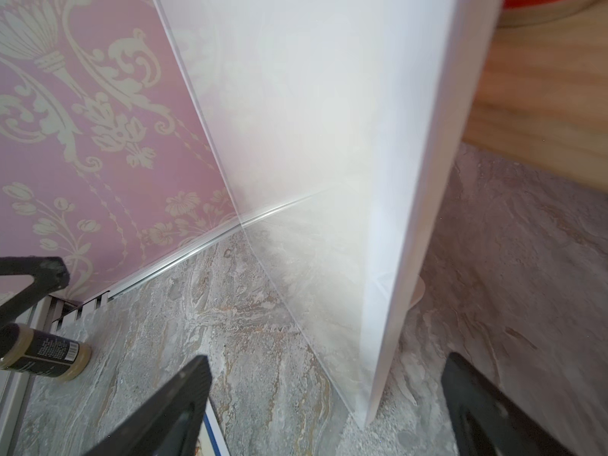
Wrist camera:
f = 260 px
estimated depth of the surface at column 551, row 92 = 0.065 metres.
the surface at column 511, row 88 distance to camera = 0.071 metres.
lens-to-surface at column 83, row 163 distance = 0.342 metres.
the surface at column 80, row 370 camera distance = 0.328 metres.
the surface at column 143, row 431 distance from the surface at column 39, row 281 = 0.162 metres.
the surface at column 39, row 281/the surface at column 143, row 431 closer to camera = The surface at column 143, row 431.
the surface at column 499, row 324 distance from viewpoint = 0.218 metres.
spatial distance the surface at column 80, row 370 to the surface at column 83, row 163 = 0.234 metres.
